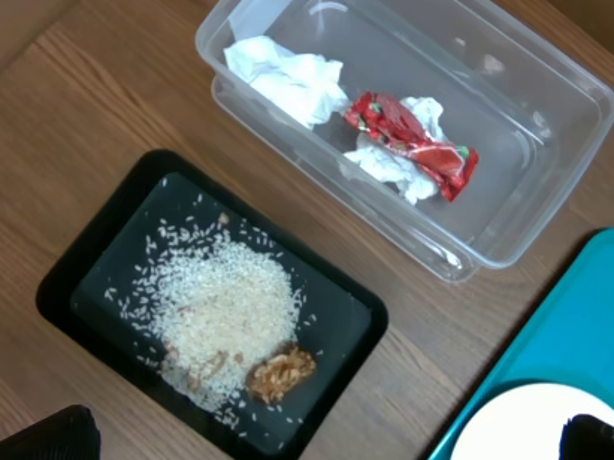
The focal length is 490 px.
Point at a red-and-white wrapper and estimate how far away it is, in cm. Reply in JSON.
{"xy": [413, 142], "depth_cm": 43.4}
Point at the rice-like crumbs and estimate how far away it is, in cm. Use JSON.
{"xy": [226, 297], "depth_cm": 46.0}
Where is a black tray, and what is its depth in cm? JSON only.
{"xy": [54, 291], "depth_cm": 44.1}
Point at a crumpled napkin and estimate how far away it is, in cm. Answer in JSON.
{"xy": [286, 79], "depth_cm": 45.5}
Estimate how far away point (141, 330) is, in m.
0.454
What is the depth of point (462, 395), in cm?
46.0
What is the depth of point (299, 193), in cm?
47.7
